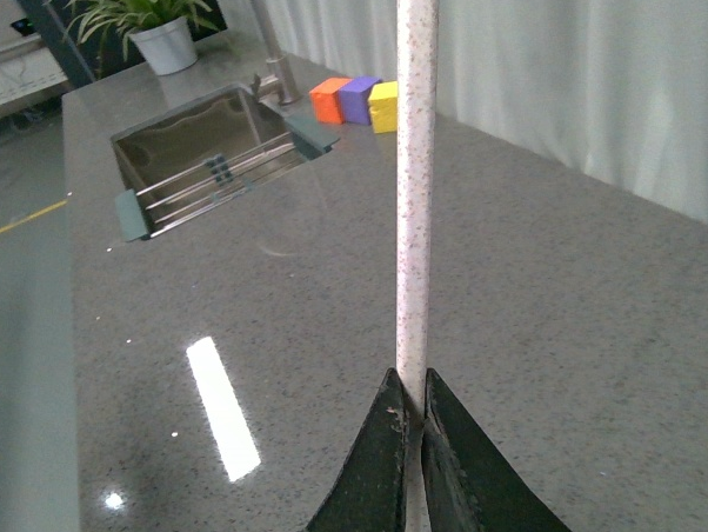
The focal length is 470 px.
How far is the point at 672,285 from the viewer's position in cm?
42.0

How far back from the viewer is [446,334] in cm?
44.2

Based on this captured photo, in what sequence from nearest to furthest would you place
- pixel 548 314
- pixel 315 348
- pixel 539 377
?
pixel 539 377 < pixel 548 314 < pixel 315 348

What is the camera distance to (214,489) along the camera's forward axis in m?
0.382

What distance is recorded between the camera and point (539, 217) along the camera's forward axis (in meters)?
0.538

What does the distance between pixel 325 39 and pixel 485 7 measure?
1.861ft

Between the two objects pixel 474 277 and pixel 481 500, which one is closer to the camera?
pixel 481 500

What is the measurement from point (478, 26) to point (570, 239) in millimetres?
332

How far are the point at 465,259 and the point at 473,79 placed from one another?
32.8 cm

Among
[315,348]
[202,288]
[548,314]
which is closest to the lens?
[548,314]

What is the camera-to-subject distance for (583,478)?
0.314 meters

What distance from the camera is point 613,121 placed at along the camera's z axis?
1.736 feet

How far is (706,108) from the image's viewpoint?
0.429m

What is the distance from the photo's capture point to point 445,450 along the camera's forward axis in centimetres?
7.3

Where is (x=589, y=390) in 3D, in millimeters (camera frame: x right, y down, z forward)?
(186, 98, 362)

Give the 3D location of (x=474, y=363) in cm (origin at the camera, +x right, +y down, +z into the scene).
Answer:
(10.6, 8.6, 40.9)

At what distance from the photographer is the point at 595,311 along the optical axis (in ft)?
1.373

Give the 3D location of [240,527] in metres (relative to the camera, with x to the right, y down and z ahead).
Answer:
(-0.087, 0.200, 0.352)

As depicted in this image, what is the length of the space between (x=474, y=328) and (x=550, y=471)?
5.76 inches

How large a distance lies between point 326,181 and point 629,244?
16.90 inches

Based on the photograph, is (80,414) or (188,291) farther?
(188,291)

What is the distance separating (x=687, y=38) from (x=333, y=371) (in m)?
0.440
